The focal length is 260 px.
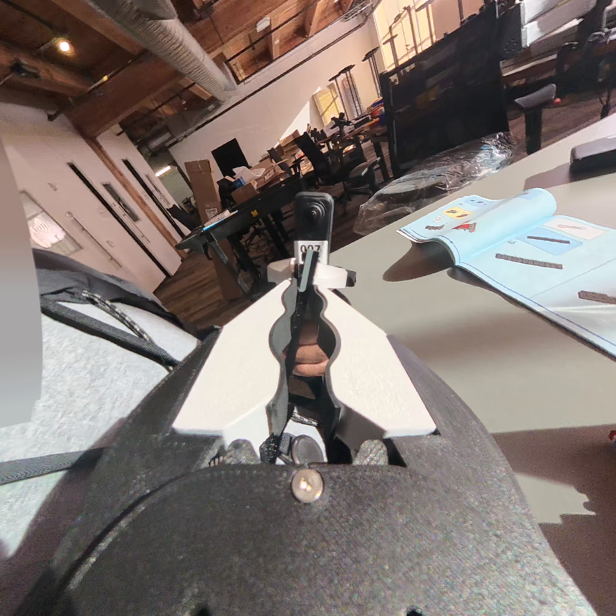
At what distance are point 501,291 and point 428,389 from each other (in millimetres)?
261

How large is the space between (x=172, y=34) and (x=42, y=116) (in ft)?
9.406

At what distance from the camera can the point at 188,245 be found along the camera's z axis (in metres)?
1.819

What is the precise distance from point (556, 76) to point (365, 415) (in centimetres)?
150.8

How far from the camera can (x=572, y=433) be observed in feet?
0.537

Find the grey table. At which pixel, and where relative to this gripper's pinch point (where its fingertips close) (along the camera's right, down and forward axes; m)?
(433, 332), offset (0.134, 0.041, 0.120)

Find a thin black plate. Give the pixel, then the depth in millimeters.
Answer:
(305,271), 144 millimeters

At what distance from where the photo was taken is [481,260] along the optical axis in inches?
12.35

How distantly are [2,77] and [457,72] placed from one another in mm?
5381

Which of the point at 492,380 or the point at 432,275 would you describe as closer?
the point at 492,380

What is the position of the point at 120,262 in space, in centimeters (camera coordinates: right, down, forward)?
(-279.6, -67.1, 384.7)

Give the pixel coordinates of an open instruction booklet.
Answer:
(520, 253)

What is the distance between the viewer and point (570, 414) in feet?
0.563

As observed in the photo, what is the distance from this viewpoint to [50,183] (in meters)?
3.746

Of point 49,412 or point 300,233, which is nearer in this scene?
point 49,412

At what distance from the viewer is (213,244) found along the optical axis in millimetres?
1832

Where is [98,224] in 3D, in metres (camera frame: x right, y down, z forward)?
(-3.441, -1.364, 4.235)

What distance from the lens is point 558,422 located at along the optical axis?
0.171 meters

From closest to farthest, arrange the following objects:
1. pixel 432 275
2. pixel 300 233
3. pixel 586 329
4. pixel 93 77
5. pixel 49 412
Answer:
pixel 49 412
pixel 586 329
pixel 300 233
pixel 432 275
pixel 93 77

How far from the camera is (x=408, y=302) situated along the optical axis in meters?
0.325
